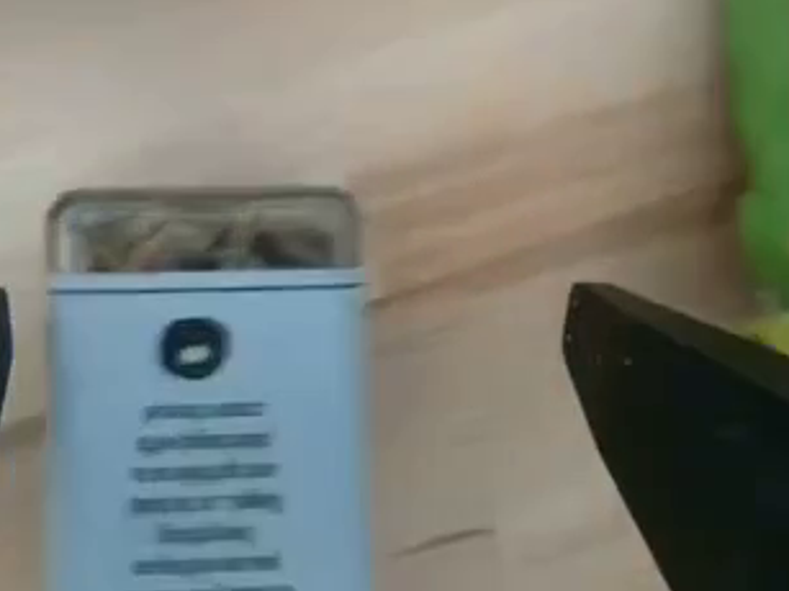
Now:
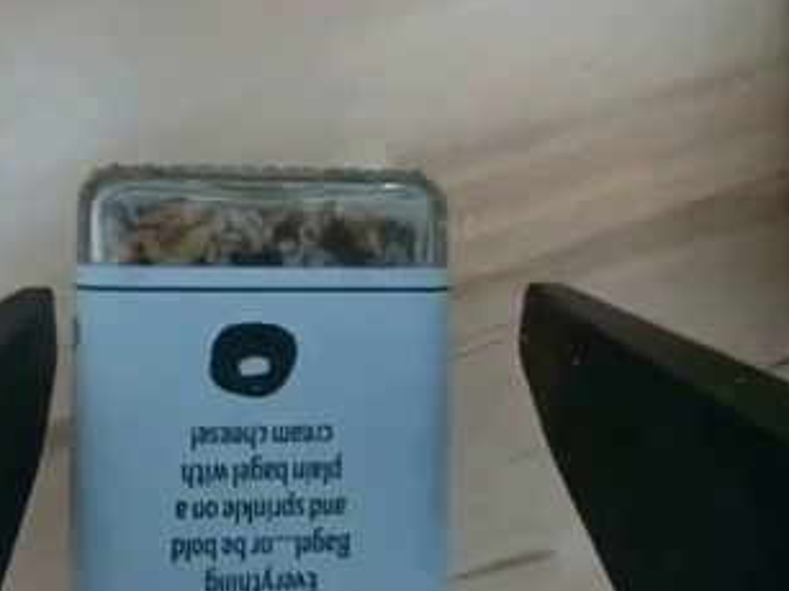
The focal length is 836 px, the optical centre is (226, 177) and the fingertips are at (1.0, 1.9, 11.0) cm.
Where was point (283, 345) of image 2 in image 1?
[220, 336]
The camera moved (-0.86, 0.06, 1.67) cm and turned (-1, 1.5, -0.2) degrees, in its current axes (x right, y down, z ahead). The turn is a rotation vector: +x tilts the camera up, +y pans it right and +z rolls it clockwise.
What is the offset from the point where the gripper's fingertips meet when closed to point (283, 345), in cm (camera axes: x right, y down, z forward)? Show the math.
Same point in image 1: (220, 336)
Lens distortion: small
With the camera's turn undone = (220, 336) rotated by (1, -1.5, 0.2) degrees = (198, 321)
Disparity in x = 198 - 283 = -85 px
Pixels from centre = 198 - 226 = -28 px
Depth = (focal length · move right - pixels from centre · move ahead) / disparity = (836 · (-0.86) - (-28) · 1.67) / (-85) = (-718.96 - (-46.76)) / (-85) = -672.2 / (-85) = 7.9 cm
Right of the camera = (x - centre x) · depth / focal length = (283 - 226) · 7.9 / 836 = 0.5 cm
Down from the camera = (y - centre y) · depth / focal length = (345 - 177) · 7.9 / 836 = 1.6 cm
Offset = (right, down, depth) - fingertips = (0.5, 1.6, 7.9) - (1.0, 1.9, 11.0) = (-0.5, -0.3, -3.1) cm
Would closing now pinch that exact spot? maybe
